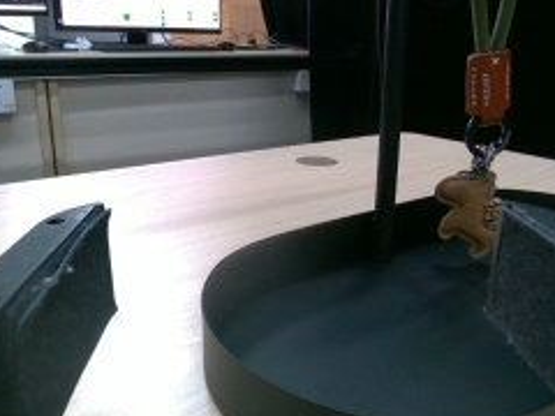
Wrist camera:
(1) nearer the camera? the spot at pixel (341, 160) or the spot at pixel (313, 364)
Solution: spot at pixel (313, 364)
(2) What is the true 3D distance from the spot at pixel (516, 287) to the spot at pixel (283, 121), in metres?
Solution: 1.74
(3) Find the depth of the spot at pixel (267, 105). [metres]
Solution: 1.73
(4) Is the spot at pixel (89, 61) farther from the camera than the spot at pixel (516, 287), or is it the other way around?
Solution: spot at pixel (89, 61)
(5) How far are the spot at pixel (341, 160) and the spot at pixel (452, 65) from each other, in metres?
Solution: 0.76
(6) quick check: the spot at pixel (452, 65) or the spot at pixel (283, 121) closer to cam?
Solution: spot at pixel (452, 65)
